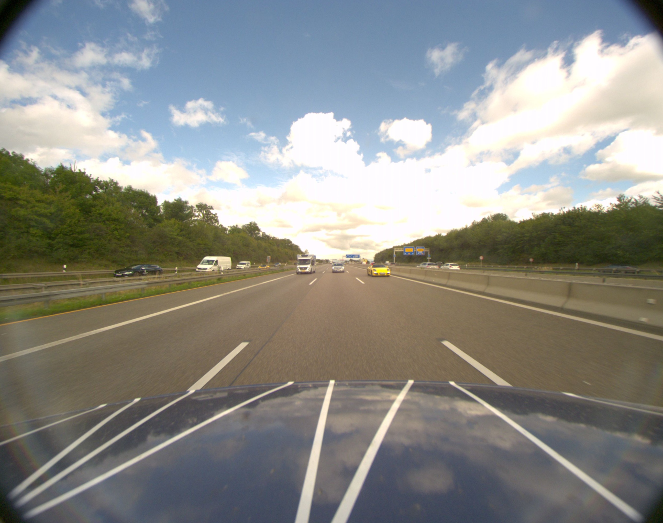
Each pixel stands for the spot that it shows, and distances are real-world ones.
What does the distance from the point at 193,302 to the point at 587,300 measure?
13.5 metres

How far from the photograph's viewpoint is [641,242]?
122 ft

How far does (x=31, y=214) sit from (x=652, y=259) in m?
76.9

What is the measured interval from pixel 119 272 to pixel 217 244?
32703 millimetres

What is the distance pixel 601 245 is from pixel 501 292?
53.0 m

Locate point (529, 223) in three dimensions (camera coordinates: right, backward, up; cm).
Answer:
(4954, -5861, 1028)

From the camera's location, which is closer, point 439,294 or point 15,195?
point 439,294

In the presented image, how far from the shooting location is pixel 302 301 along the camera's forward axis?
33.0 feet

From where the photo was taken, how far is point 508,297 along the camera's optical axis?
28.9ft

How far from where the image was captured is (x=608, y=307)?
5697 millimetres

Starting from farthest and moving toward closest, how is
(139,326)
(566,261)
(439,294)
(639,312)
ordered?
1. (566,261)
2. (439,294)
3. (139,326)
4. (639,312)

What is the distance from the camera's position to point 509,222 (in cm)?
7081

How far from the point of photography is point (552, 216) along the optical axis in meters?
61.2

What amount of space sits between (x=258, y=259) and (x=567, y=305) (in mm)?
77675

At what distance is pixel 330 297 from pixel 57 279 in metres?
24.5

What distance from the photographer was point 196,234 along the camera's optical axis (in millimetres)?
49112

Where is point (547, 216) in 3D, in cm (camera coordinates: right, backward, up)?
(5638, -6119, 1243)

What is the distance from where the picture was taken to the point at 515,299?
8469mm

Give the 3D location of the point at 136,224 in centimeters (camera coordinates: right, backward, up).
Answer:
(-2767, -3275, 555)

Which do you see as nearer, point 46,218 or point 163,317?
point 163,317

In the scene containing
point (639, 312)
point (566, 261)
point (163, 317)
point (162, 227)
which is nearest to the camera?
point (639, 312)

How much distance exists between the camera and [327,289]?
45.2ft

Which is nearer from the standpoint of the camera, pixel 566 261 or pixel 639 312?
pixel 639 312
